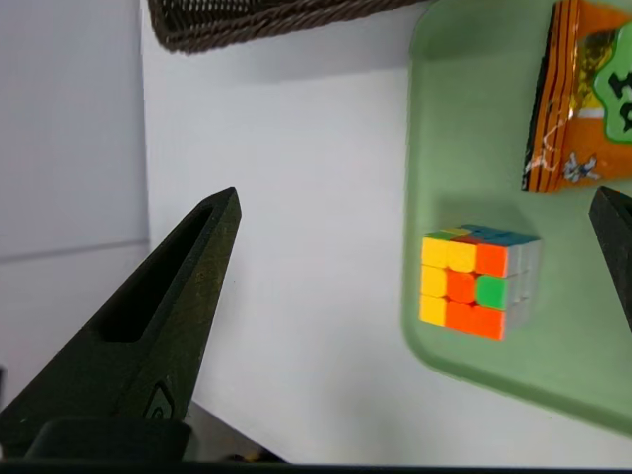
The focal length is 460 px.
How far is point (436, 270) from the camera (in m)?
0.283
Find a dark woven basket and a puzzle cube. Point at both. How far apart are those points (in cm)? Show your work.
Dark woven basket: at (220, 3), depth ≈ 39.9 cm
Puzzle cube: at (479, 260), depth ≈ 26.5 cm
Gap across the image ≈ 28.8 cm
Depth gap = 39.9 − 26.5 = 13.4 cm
Straight-line distance = √(gap across the image² + depth gap²) = √(28.8² + 13.4²) = 31.8 cm
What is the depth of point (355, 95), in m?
0.383
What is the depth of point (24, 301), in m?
0.528
